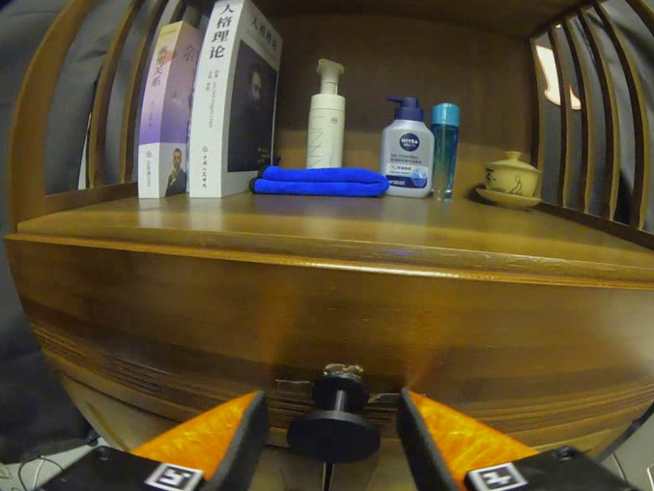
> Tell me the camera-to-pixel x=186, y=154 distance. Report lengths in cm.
31.3 centimeters
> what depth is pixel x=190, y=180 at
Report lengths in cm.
27.6 centimeters
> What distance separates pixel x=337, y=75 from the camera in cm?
34.4 centimeters
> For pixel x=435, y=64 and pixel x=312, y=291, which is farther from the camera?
pixel x=435, y=64
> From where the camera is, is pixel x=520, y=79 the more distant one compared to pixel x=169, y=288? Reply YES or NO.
YES
